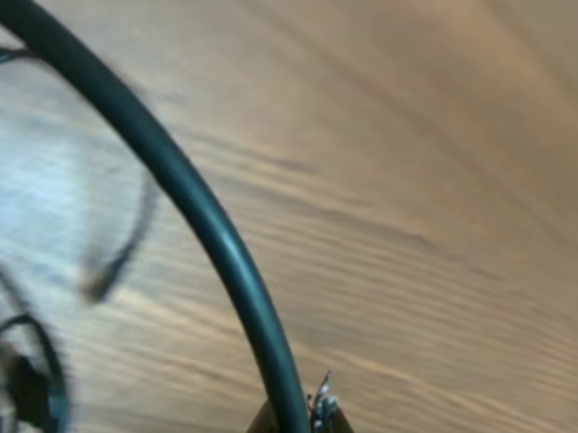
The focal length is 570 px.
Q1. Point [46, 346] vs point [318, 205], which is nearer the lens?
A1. point [46, 346]

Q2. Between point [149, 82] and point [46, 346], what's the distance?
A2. 6.5 in

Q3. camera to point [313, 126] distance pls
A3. 16.8 in

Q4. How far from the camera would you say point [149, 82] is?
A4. 13.9 in

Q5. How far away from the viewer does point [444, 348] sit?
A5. 20.2 in

